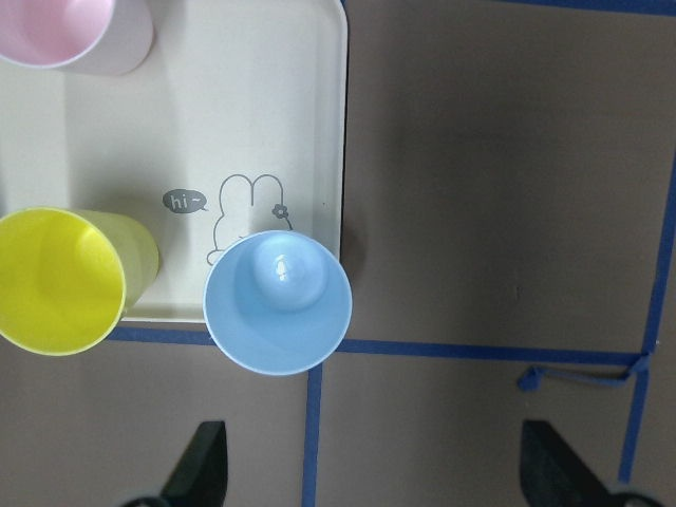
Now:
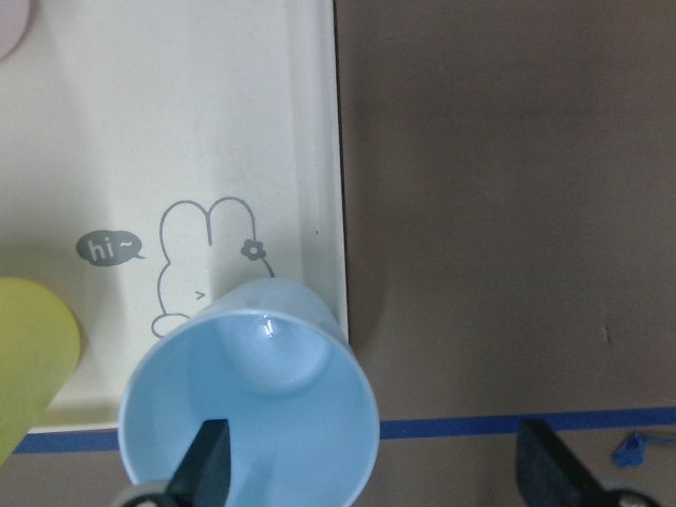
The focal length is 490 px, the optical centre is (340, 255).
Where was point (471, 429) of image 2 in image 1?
[418, 351]
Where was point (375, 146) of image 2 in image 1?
[367, 149]
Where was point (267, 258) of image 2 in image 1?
[289, 217]
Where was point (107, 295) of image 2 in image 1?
[179, 233]
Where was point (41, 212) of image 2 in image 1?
[143, 173]
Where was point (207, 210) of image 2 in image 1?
[252, 182]
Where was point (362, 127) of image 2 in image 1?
[360, 136]
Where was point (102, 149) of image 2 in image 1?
[188, 135]
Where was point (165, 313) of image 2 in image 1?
[216, 249]
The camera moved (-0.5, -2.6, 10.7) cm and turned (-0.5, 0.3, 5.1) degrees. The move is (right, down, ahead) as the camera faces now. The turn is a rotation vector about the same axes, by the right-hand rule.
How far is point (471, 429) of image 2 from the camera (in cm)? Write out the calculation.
In image 1: (418, 351)
Lens distortion: small
Without the rotation = (418, 351) rotated by (0.5, -0.3, -5.1) degrees = (423, 339)
Disparity in y = 339 − 429 = -90 px
Pixels from centre = 339 − 255 = 84 px
Depth = (focal length × move down − pixels from centre × move ahead) / disparity = (490 × (-2.6) − 84 × 10.7) / (-90) = (-1274 − 898.8) / (-90) = -2172.8 / (-90) = 24.1 cm
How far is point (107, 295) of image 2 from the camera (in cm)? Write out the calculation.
In image 1: (179, 233)
Lens distortion: small
Without the rotation = (179, 233) rotated by (0.5, -0.3, -5.1) degrees = (175, 243)
Disparity in x = 175 − 107 = 68 px
Pixels from centre = 175 − 340 = -165 px
Depth = (focal length × move right − pixels from centre × move ahead) / disparity = (490 × (-0.5) − (-165) × 10.7) / 68 = (-245 − (-1765.5)) / 68 = 1520.5 / 68 = 22.4 cm
